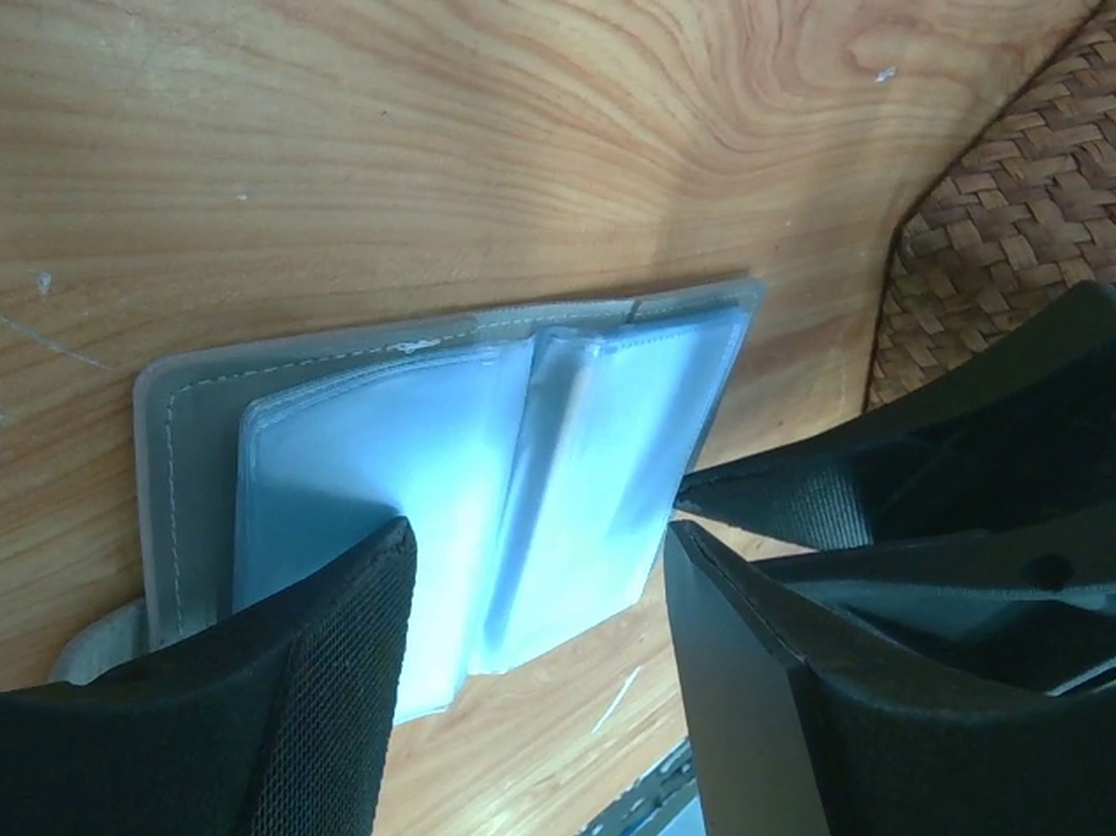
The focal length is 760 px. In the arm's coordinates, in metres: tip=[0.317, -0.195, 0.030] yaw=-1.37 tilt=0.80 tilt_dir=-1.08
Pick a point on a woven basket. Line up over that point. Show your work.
Woven basket: pixel (1102, 185)
Spot straight below the gripper: (481, 484)
Gap right in the image ≈ 0.232 m
Gap up in the image ≈ 0.019 m
Image right, in the arm's axes = (cos(yaw), sin(yaw)) = (cos(-1.37), sin(-1.37)) = (0.199, -0.980)
Image up, in the arm's axes = (-sin(yaw), cos(yaw)) = (0.980, 0.199)
Move = gap right × image right + gap up × image up = 0.232 × (0.199, -0.980) + 0.019 × (0.980, 0.199) = (0.065, -0.224) m
Goal = tip + move = (0.317, -0.195) + (0.065, -0.224) = (0.382, -0.419) m
Distance to move = √(0.065² + (-0.224)²) = 0.233 m
Already lined up (within 0.02 m)? 0.233 ≥ 0.02, so no
